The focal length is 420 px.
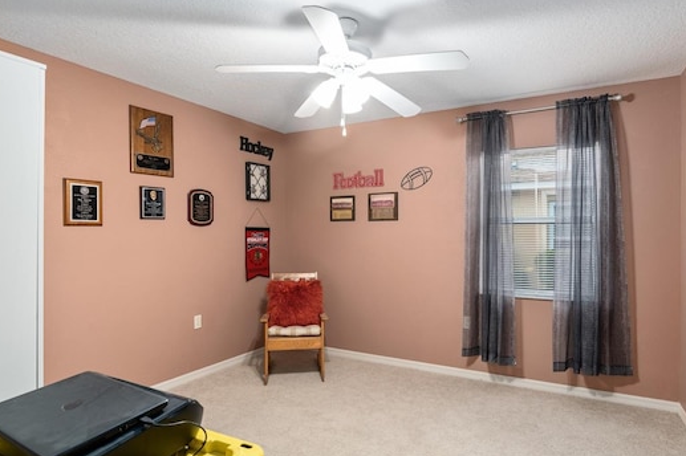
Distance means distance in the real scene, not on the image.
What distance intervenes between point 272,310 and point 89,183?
175 centimetres

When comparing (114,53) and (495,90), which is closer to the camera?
(114,53)

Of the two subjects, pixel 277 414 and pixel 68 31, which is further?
pixel 277 414

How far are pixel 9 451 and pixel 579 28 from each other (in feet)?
9.56

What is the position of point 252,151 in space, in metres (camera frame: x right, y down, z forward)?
(-0.91, -0.78, 4.37)

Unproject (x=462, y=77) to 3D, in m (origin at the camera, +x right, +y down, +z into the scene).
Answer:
(0.89, -1.12, 3.06)

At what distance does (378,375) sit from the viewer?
3749mm

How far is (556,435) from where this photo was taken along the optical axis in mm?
2571

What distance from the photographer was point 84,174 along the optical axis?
3.05 meters

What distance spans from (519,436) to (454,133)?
8.21ft

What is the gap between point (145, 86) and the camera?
3417 mm

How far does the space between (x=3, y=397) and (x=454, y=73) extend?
3.15 metres

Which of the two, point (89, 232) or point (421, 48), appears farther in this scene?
point (89, 232)

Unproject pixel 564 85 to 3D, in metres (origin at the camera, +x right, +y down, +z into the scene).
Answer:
(1.73, -1.11, 3.15)

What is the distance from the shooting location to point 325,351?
4445mm

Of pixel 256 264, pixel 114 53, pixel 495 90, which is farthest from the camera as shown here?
pixel 256 264

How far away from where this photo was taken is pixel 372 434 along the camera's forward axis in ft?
8.76

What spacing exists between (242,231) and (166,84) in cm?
150

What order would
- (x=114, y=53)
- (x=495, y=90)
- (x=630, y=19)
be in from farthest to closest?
(x=495, y=90), (x=114, y=53), (x=630, y=19)

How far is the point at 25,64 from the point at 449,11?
6.69 feet

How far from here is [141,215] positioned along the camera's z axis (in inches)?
134

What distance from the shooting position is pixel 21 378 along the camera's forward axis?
6.54 feet

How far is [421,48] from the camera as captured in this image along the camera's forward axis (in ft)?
8.58
